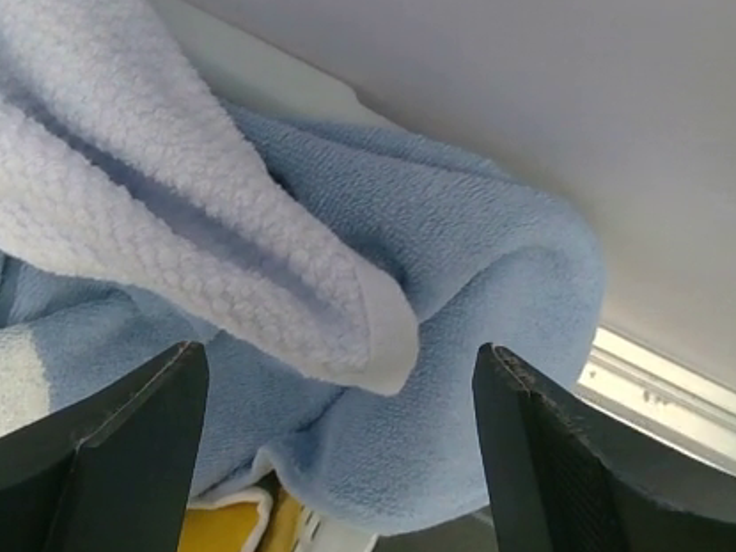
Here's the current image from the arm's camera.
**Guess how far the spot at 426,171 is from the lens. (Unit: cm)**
approx. 18.2 cm

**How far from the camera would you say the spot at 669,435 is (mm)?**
approx. 339 mm

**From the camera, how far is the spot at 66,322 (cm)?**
approx. 23.4 cm

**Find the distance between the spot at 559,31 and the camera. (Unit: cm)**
approx. 14.5 cm

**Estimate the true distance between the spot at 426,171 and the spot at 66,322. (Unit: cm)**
approx. 13.6 cm

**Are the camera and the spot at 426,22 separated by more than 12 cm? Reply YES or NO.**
YES

